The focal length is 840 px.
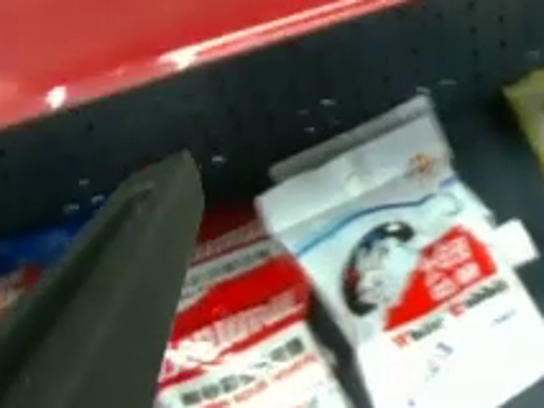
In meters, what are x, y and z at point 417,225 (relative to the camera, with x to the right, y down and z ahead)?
(0.101, 0.016, 0.579)

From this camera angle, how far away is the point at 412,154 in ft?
2.007

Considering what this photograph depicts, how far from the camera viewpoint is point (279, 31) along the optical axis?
0.222 metres

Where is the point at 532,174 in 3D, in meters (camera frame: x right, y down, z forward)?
(0.202, -0.023, 0.633)

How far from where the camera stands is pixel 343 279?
0.572 m

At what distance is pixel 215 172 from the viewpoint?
694 millimetres

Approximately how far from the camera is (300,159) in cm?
67.8

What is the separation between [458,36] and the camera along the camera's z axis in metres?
0.645

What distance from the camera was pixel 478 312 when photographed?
0.543m

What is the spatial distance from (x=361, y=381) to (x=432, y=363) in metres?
0.054

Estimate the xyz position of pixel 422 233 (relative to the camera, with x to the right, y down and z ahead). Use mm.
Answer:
(104, 21, 575)

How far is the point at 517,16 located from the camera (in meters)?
0.640

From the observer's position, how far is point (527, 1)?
63.1 centimetres
